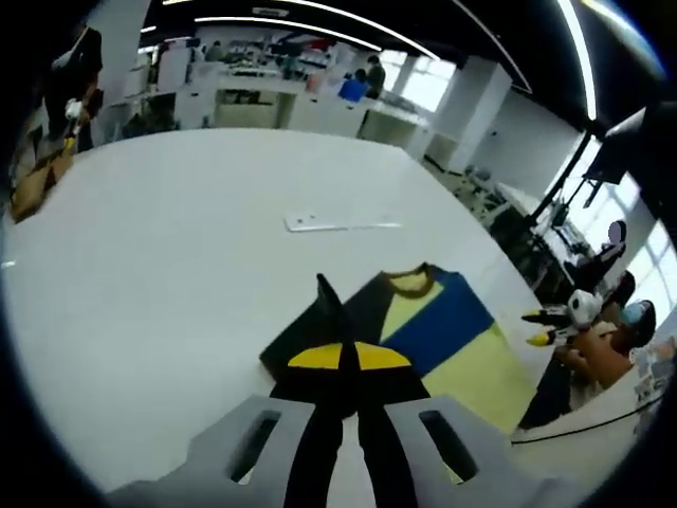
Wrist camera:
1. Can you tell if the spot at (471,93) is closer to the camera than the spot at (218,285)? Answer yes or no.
No.
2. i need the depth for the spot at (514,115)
291.6 cm.
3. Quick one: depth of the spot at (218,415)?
18.3 cm.
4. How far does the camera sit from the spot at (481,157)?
380.7 cm.
